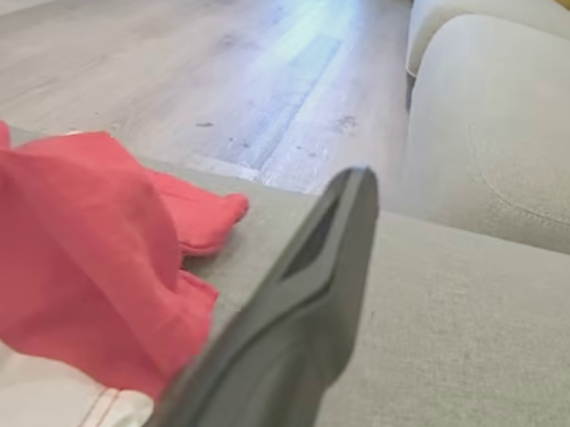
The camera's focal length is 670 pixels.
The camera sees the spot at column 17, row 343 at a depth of 27.1 cm.
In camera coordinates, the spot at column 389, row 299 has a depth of 35.9 cm.
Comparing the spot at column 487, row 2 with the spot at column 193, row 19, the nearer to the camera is the spot at column 487, row 2.
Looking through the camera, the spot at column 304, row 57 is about 209.3 cm away.
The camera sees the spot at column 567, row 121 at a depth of 80.9 cm.
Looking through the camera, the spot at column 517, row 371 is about 31.6 cm away.
